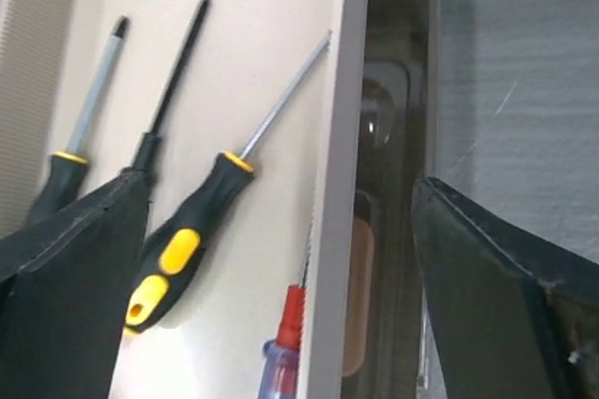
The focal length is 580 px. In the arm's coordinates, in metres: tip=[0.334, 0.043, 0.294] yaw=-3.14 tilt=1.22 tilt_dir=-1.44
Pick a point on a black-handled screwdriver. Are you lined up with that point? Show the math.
Black-handled screwdriver: pixel (171, 255)
Going straight down, the gripper lands at: (330, 217)
Error right in the picture ≈ -0.069 m
Error up in the picture ≈ -0.009 m
Picture right, in the arm's axes = (cos(yaw), sin(yaw)) = (cos(-3.14), sin(-3.14)) = (-1.000, -0.002)
Picture up, in the arm's axes = (-sin(yaw), cos(yaw)) = (0.002, -1.000)
Move = error right × picture right + error up × picture up = -0.069 × (-1.000, -0.002) + (-0.009) × (0.002, -1.000) = (0.069, 0.009) m
Goal = tip + move = (0.334, 0.043) + (0.069, 0.009) = (0.403, 0.052) m
Length of the move = √(0.069² + 0.009²) = 0.070 m
Lined up (within 0.02 m)? 0.070 ≥ 0.02, so no
